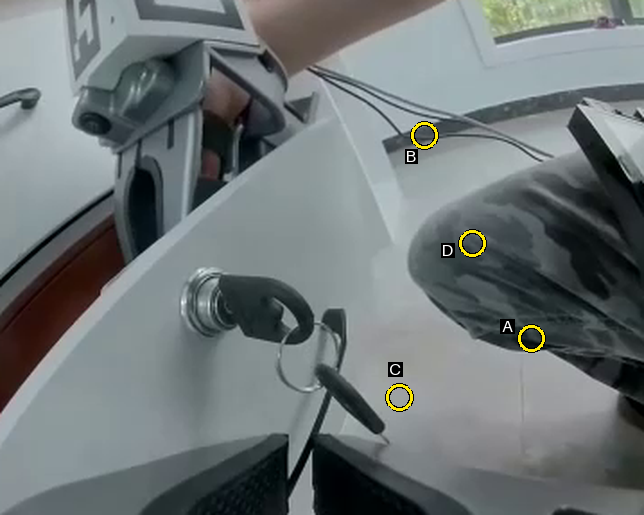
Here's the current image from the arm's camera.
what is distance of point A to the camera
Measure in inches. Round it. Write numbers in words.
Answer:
eight inches
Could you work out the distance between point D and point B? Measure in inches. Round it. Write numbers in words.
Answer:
sixty-five inches
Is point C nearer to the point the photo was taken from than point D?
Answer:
no
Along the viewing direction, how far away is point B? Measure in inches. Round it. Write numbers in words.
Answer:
sixty-three inches
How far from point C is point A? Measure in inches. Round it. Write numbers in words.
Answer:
twelve inches
